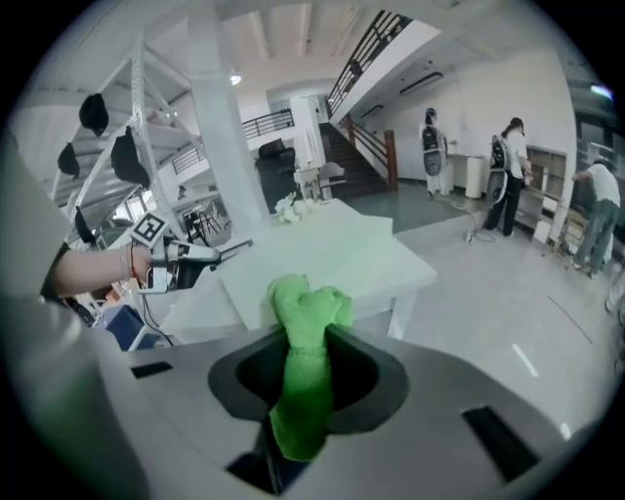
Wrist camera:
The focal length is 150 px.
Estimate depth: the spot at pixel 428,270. Roughly 22.5 cm
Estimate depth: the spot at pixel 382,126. Roughly 343.4 cm
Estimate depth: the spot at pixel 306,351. Roughly 7.9 cm
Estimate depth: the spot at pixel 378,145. Roughly 290.9 cm
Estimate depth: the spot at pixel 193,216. Roughly 336.9 cm
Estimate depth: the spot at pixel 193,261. Roughly 25.1 cm
